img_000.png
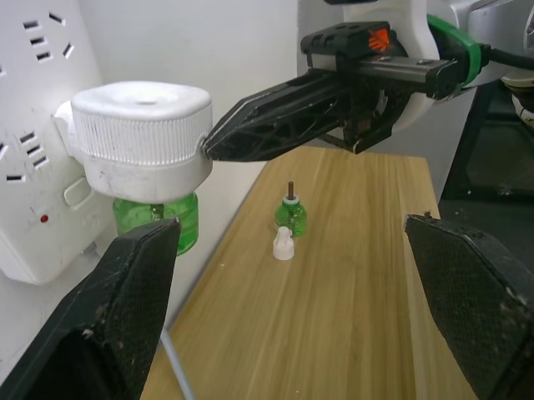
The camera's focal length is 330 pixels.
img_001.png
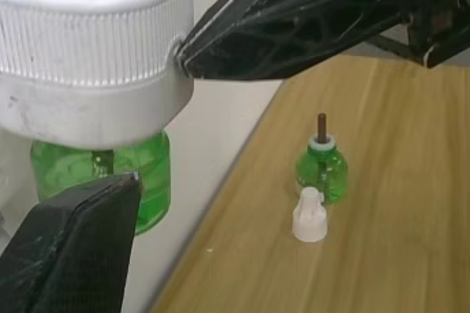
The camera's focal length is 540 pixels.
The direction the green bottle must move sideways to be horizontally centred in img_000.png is right.
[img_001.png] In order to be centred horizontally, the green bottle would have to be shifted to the right.
